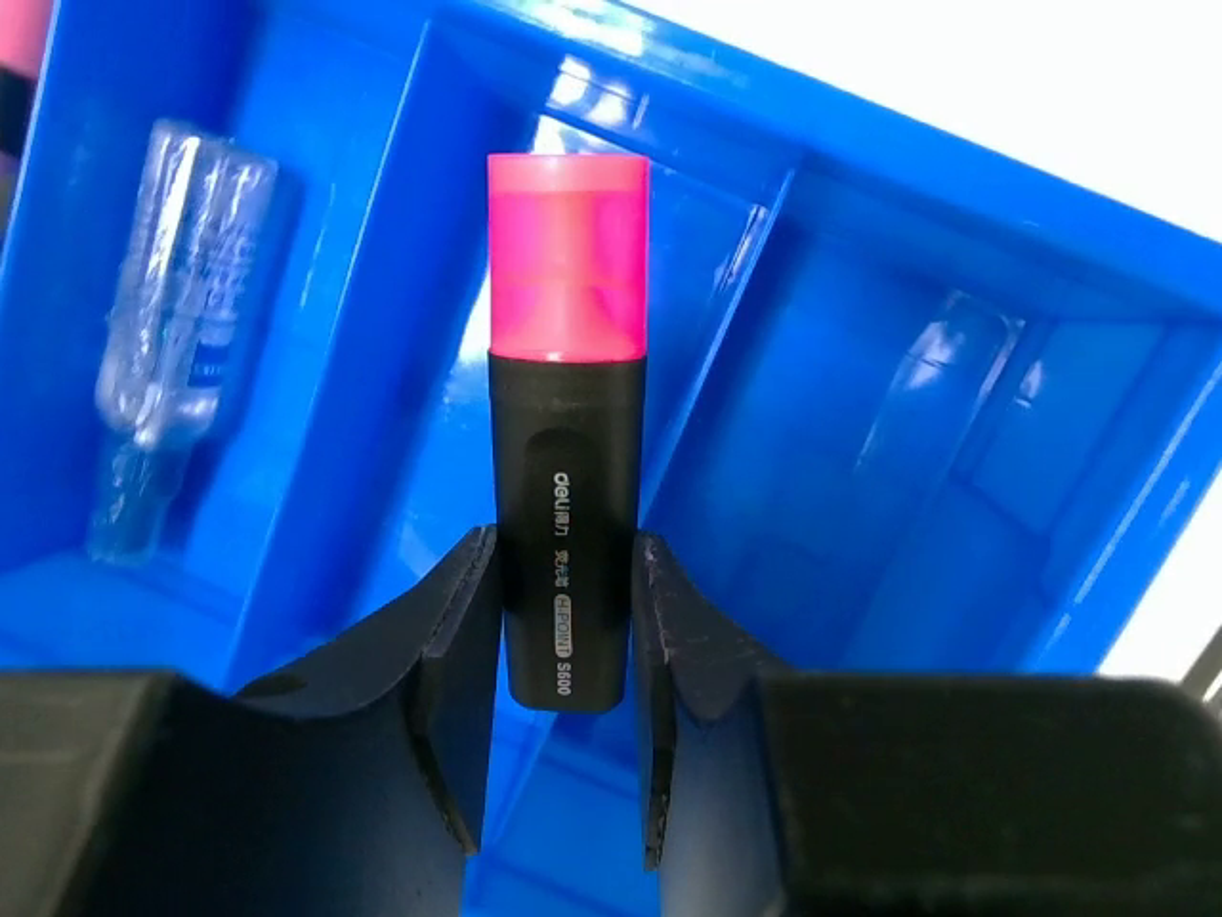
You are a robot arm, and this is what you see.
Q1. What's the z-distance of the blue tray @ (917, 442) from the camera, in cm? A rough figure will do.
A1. About 22 centimeters

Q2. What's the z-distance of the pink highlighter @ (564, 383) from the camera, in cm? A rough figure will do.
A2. About 12 centimeters

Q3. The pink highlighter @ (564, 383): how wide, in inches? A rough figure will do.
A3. About 1 inch

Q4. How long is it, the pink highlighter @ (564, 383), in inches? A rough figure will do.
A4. About 4 inches

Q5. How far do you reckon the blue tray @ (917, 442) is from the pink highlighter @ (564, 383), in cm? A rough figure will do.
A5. About 14 centimeters

